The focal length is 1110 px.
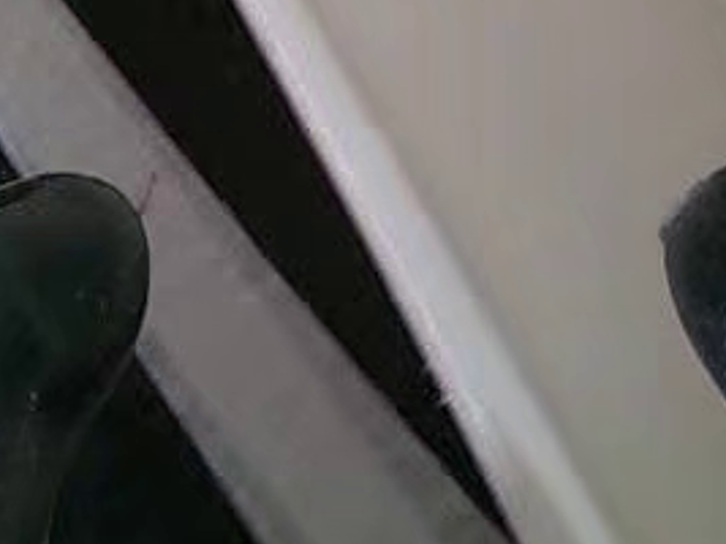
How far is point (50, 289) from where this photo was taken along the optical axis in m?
0.08

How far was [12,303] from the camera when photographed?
0.08m

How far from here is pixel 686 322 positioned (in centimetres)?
10.3

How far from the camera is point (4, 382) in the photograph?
71mm

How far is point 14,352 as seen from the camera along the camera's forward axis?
7.4cm
